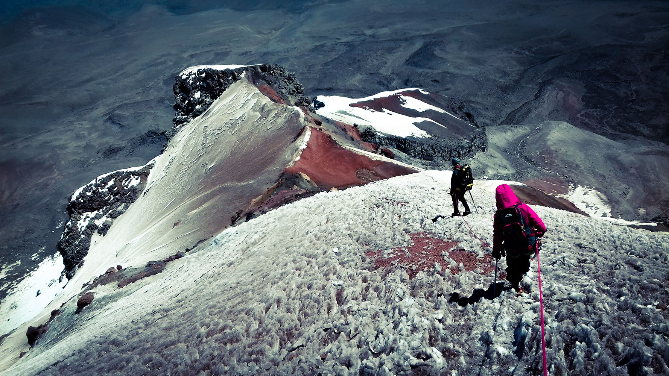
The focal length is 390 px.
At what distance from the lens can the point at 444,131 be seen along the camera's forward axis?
3294 centimetres

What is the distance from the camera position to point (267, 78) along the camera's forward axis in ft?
95.7

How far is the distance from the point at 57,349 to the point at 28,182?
135 feet

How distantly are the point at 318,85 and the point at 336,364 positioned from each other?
2319 inches

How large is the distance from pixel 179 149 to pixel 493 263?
24.1 meters

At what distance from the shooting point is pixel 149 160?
139ft

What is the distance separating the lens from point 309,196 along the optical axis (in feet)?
43.7

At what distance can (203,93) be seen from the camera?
31250 mm

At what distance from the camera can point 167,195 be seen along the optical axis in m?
22.1

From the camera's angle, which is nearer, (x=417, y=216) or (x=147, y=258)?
(x=417, y=216)

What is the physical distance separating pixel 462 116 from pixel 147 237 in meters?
31.6

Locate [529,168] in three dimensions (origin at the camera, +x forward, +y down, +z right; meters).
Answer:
(30.31, -1.49, 15.01)

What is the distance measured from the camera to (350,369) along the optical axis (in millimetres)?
5645

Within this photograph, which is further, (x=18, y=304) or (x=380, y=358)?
(x=18, y=304)

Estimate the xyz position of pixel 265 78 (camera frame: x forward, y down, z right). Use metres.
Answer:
(28.89, -8.03, -5.07)

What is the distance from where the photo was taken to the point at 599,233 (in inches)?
295

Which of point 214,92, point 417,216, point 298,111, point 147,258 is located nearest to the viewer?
point 417,216

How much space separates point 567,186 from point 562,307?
83.6ft

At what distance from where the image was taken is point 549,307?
5645 mm

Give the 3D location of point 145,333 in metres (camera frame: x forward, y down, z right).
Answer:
(7.89, 2.92, -3.80)

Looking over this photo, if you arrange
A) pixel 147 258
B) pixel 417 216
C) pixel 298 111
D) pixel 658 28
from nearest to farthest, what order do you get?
pixel 417 216 → pixel 147 258 → pixel 298 111 → pixel 658 28

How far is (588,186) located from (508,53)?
45.8 metres

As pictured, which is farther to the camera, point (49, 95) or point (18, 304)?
point (49, 95)
